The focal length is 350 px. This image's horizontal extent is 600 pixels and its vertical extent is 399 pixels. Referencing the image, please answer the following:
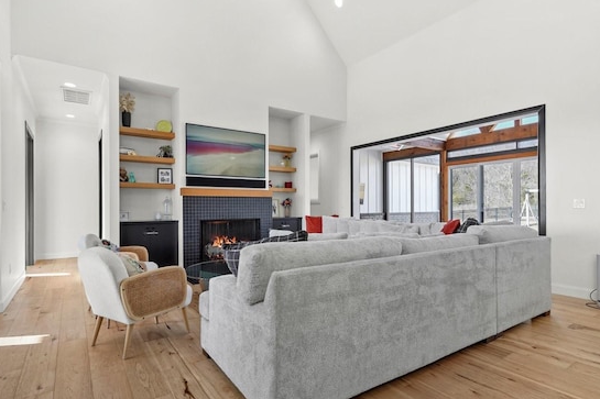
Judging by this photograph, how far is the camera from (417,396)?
1.91m

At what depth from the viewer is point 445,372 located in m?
2.18

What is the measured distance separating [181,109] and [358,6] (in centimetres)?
341

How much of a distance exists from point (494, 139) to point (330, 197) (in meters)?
3.43

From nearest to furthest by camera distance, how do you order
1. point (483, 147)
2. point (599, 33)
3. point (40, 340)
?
point (40, 340), point (599, 33), point (483, 147)

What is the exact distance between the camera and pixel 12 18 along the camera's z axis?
395 centimetres

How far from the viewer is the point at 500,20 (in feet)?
15.0

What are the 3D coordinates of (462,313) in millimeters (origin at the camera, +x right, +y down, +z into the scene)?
(1100, 772, 2360)

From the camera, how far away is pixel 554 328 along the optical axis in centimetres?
296

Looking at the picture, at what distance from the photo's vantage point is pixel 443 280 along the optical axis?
223 centimetres

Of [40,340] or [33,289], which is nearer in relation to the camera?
[40,340]

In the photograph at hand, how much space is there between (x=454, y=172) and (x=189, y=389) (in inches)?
289

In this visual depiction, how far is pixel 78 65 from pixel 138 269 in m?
3.16

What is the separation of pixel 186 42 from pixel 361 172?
483 cm

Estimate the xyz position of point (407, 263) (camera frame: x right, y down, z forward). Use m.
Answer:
(0.63, 0.37, 2.03)

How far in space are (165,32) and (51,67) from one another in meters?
1.54

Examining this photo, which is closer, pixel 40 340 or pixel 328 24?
pixel 40 340

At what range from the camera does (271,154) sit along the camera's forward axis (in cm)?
674

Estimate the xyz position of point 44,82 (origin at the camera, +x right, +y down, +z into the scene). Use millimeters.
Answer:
(-3444, -1576, 4721)

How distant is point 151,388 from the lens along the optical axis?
78.7 inches

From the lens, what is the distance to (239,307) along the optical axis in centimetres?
180

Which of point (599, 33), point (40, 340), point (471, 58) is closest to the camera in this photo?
point (40, 340)

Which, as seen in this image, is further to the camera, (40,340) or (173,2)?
(173,2)
